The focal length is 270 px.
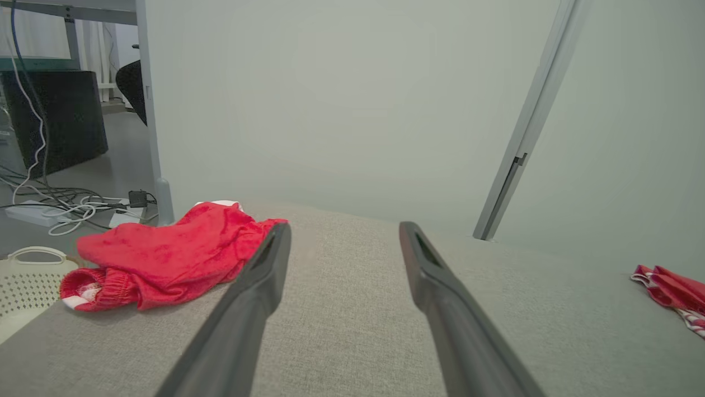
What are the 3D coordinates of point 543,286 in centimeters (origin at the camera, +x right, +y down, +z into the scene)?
(27.0, 12.4, 37.5)

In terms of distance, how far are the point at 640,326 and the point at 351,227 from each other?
1.350 feet

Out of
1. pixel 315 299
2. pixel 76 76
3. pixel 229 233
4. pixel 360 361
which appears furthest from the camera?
pixel 76 76

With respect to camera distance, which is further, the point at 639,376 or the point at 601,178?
the point at 601,178

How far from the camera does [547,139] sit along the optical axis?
2.278 feet

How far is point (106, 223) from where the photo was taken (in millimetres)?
976

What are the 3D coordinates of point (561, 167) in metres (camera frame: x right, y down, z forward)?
(0.549, -0.081, 0.711)

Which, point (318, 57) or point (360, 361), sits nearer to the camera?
point (360, 361)

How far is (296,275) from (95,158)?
199.8 centimetres

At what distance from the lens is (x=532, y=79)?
0.65m

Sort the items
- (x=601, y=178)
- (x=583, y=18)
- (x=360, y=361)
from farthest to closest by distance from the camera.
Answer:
(x=601, y=178), (x=583, y=18), (x=360, y=361)

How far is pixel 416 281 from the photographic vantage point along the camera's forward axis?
83 millimetres

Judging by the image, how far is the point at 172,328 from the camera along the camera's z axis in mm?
237

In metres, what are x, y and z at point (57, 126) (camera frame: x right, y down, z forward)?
(-1.459, -0.358, 1.291)

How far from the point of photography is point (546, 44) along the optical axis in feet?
2.04

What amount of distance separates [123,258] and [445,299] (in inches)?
12.22

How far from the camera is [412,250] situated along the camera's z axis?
89mm

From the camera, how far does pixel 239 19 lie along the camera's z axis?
0.66 m

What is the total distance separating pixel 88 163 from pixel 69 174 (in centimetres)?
18.6

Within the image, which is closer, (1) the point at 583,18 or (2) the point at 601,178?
(1) the point at 583,18

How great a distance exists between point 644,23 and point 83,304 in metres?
1.07

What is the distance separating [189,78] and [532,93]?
0.87 m

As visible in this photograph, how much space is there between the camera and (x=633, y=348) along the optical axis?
0.28m
